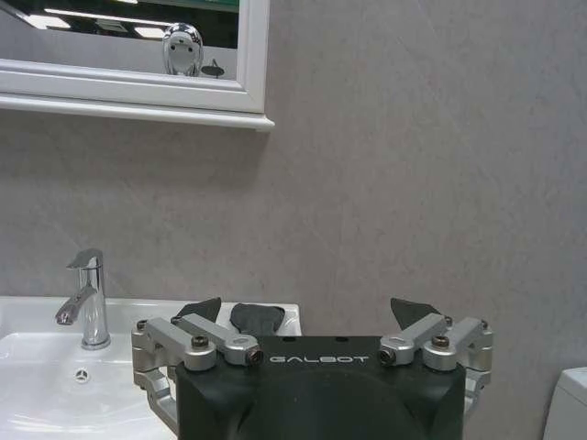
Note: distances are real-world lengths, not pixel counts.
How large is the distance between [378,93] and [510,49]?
296 mm

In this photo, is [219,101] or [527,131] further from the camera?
[527,131]

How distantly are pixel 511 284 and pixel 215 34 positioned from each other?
2.748 ft

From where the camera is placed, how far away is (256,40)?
578 millimetres

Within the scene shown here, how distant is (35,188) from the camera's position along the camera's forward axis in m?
0.689

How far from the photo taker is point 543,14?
73.2cm

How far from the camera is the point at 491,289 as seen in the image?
0.840 meters

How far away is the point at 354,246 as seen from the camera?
2.575 ft

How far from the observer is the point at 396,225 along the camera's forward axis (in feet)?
2.578

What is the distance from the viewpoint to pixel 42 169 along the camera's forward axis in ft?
2.242

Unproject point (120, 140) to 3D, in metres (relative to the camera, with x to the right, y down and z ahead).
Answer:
(-0.325, -0.158, 0.689)

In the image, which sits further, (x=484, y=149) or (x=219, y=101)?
(x=484, y=149)

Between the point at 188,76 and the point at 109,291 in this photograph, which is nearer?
the point at 188,76

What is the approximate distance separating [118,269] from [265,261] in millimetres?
303

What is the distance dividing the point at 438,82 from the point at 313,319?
57.4 cm

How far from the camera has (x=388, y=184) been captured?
0.766 m

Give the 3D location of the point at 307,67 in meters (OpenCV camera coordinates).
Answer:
(0.037, -0.305, 0.701)

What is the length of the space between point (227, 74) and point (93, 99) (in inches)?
8.75

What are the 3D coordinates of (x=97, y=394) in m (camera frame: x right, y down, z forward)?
(-0.343, 0.309, 0.637)

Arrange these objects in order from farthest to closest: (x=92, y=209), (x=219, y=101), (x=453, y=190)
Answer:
(x=453, y=190) > (x=92, y=209) > (x=219, y=101)

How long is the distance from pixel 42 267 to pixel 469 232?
913 mm

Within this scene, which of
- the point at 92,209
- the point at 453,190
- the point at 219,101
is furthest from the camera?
the point at 453,190

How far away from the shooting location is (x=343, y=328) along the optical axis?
2.698ft
